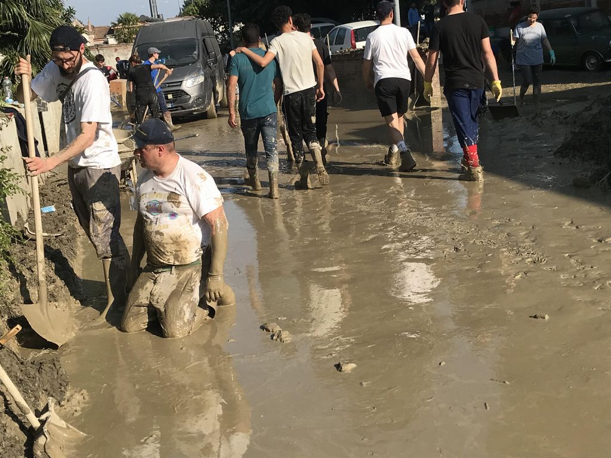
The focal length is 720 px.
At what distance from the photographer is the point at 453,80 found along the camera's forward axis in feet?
26.6

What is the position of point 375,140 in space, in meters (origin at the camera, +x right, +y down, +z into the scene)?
(1.20, -1.51, 12.23)

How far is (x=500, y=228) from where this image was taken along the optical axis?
6562 mm

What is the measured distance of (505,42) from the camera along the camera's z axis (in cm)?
2269

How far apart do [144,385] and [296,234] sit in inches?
124

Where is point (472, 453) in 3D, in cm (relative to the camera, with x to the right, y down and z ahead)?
(77, 104, 333)

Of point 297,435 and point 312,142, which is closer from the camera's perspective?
point 297,435

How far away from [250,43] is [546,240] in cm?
423

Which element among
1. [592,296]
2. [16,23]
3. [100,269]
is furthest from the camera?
[16,23]

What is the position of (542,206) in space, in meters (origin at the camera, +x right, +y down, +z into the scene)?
(2.34, -0.22, 7.06)

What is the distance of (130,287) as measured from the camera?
18.3ft

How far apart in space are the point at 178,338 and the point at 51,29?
38.4 ft

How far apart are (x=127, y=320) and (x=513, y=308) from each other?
272 cm

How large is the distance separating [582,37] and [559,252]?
14.1 m

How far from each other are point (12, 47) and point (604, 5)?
61.1 feet

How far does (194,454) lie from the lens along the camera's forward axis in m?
3.57

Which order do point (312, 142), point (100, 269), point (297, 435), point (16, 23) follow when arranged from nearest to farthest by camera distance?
point (297, 435) < point (100, 269) < point (312, 142) < point (16, 23)

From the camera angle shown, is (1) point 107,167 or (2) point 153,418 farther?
(1) point 107,167

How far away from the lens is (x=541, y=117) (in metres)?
11.4

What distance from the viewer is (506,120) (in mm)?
11914

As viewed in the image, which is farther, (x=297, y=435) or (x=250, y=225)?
(x=250, y=225)

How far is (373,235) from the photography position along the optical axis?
270 inches

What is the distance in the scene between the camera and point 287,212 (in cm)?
812
